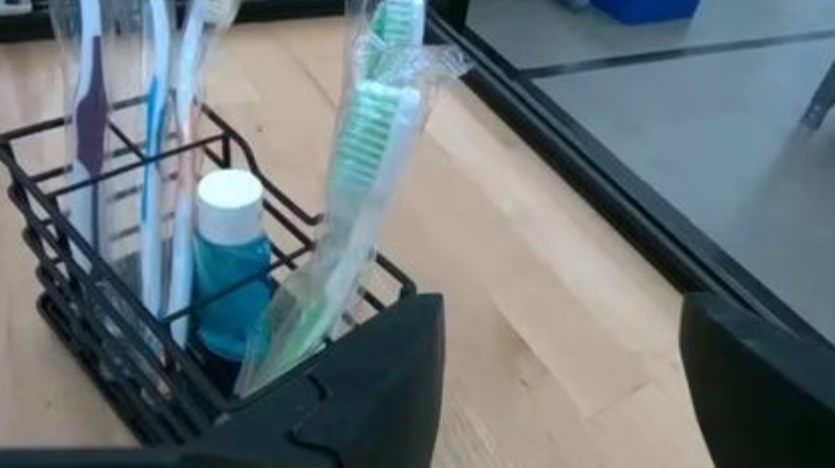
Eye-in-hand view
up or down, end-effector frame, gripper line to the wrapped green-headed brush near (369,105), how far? Offset is 26 mm up.
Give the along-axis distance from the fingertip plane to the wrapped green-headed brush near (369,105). Something like 49 mm.
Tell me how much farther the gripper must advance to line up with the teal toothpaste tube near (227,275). Roughly 125 mm.
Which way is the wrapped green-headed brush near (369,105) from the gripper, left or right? Left!
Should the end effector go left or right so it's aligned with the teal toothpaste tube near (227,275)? I'd say left.
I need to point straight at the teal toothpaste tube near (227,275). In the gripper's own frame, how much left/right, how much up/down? Move 115 mm left and 55 mm down.
